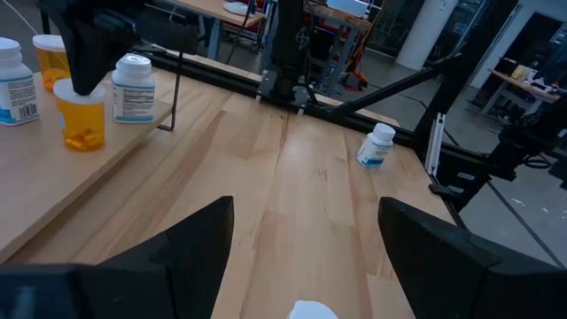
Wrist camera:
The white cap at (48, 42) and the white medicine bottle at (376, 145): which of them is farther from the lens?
The white medicine bottle.

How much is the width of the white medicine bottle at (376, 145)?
48 millimeters.

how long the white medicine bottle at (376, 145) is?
92 millimeters.

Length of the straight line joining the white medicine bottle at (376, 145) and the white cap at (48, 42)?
533 millimeters.

